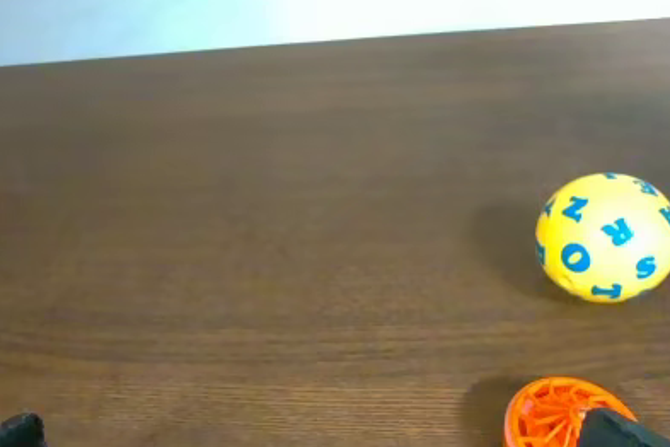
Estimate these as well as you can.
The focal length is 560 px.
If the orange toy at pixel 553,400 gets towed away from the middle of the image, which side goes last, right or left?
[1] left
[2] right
1
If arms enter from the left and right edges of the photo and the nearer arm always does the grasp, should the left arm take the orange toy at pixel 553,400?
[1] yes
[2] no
2
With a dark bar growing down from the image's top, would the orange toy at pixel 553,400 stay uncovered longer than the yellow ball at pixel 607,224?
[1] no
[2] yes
2
